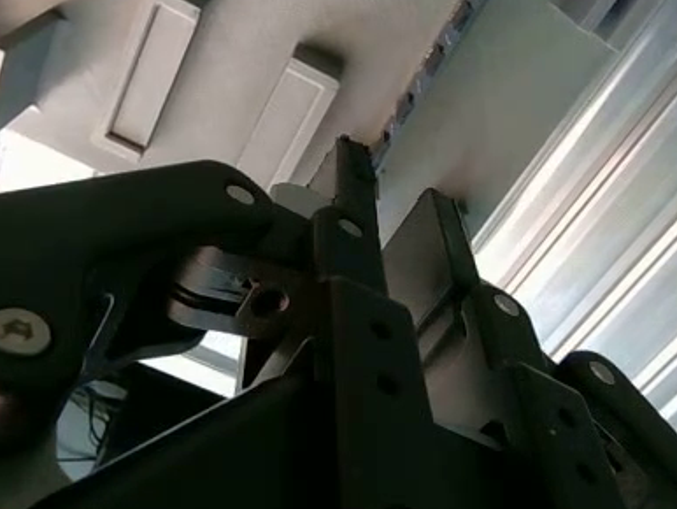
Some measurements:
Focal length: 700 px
Q: how far away is pixel (137, 223) from the camera in this shot
A rough figure will do.
A: 4 inches
Q: Which is nearest the camera out of pixel (360, 420) and pixel (125, 65)?
A: Pixel (360, 420)
Q: Determine whether pixel (391, 11) is positioned at a distance of less than 5 inches from the camera. Reply YES or NO.
A: NO
Q: Distance of pixel (576, 132) from the lens? A rough figure will do.
A: 9 inches
